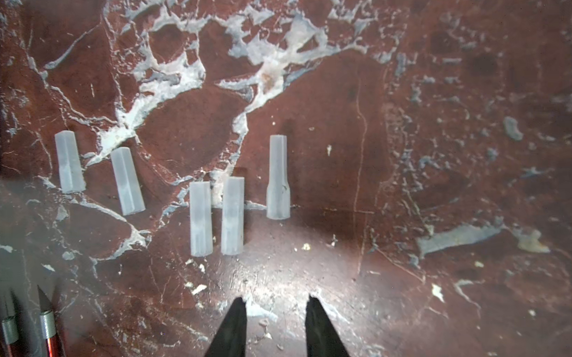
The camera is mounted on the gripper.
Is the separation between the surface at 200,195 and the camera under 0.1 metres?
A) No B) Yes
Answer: A
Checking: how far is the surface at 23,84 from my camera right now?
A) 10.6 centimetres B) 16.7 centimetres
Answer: B
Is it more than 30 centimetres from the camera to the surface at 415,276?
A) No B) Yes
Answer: A
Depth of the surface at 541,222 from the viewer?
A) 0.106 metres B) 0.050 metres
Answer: A
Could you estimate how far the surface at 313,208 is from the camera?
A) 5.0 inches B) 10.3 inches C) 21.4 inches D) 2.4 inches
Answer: A
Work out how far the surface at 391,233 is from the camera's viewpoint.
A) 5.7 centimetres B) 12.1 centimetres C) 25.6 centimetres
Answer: B
